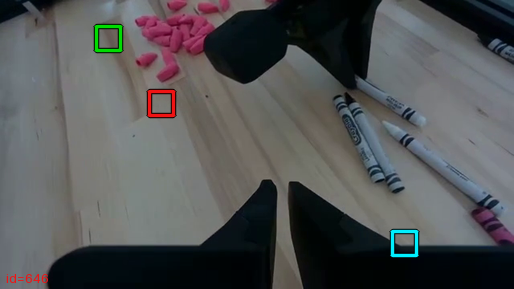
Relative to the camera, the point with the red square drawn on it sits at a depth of 0.26 meters.
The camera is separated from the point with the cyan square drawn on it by 0.16 meters.
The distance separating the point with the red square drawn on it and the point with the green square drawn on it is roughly 0.16 meters.
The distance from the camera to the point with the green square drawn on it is 0.34 meters.
